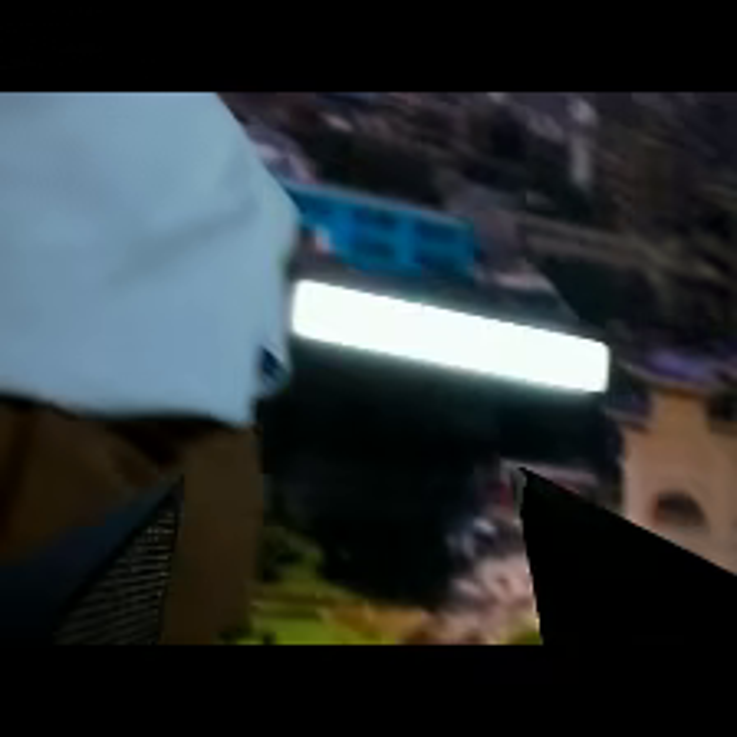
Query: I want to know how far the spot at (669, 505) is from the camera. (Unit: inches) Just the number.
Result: 18.8
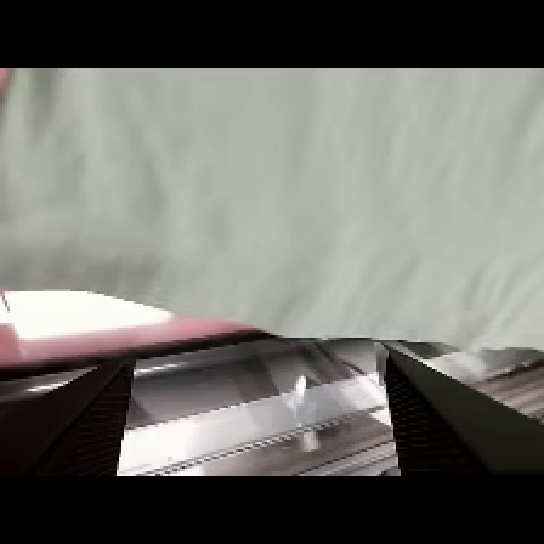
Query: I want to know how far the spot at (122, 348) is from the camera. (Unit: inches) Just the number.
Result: 10.7
